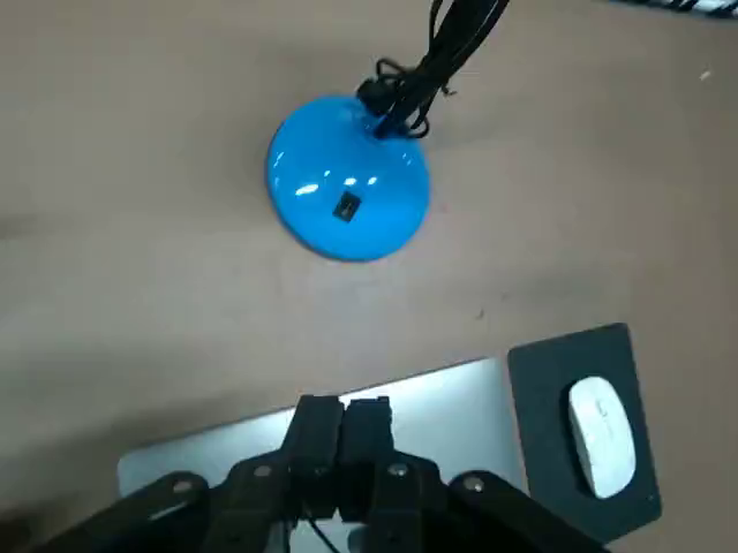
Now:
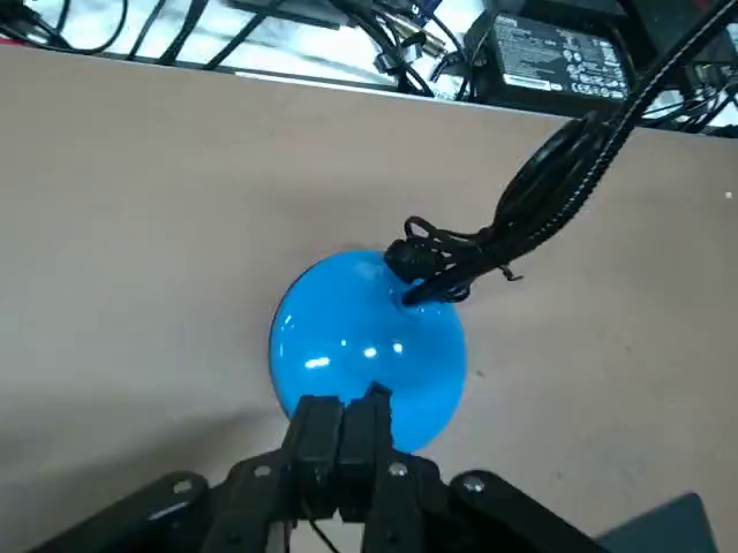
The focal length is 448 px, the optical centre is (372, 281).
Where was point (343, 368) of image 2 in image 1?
[326, 190]
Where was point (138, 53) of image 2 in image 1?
out of view
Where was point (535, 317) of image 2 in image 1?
[496, 167]
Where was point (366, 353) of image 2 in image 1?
[347, 181]
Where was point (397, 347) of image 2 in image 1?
[372, 179]
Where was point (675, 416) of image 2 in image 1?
[616, 261]
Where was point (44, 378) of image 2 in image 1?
[98, 177]
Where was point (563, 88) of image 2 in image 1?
out of view
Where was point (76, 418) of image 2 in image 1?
[123, 208]
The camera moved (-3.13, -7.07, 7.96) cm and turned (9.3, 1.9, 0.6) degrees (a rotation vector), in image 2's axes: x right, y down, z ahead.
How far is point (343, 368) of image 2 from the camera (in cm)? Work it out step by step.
Match in image 1: (326, 190)
Lens distortion: small
Without the rotation = (326, 190) rotated by (-9.3, -1.9, -0.6) degrees = (311, 264)
Shift in y = 264 - 368 = -104 px
Pixels from centre = 264 - 281 = -17 px
Depth = (focal length · move down - pixels from centre · move ahead) / shift = (448 · (-7.07) - (-17) · 7.96) / (-104) = (-3167.36 - (-135.32)) / (-104) = -3032.04 / (-104) = 29.2 cm
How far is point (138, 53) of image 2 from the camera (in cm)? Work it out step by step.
Match in image 1: out of view, so can't triangulate
Depth ≈ 30.1 cm
